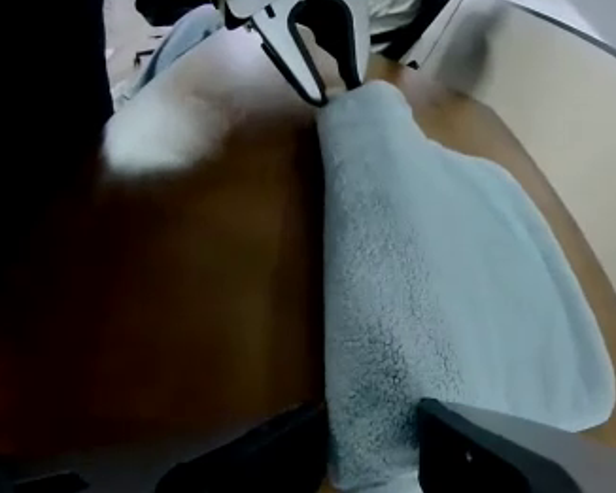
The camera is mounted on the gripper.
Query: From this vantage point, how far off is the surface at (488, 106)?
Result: Somewhere near 0.562 m.
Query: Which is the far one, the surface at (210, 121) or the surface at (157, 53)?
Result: The more distant is the surface at (157, 53).
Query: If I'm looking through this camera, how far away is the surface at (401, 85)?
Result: I'd estimate 0.434 m.
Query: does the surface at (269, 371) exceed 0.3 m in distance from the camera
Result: No
